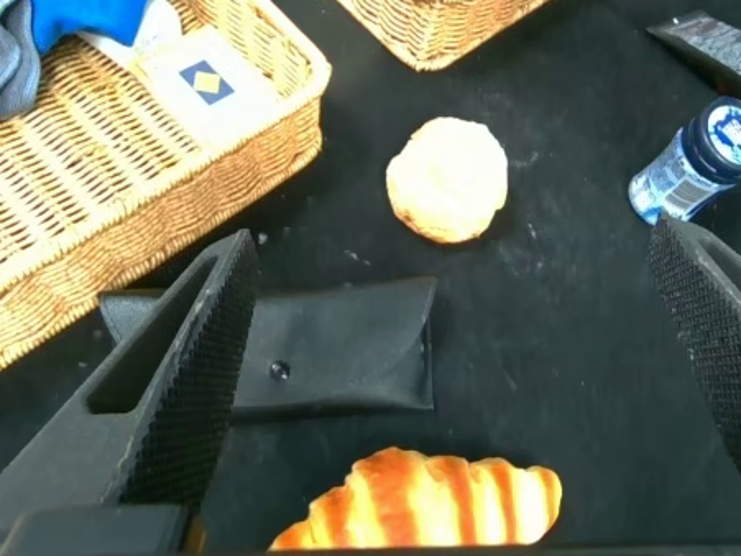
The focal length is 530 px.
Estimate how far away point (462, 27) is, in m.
0.39
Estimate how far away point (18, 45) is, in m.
0.30
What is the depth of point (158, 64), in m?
0.33
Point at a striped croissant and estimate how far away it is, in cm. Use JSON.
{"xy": [411, 500], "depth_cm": 23.5}
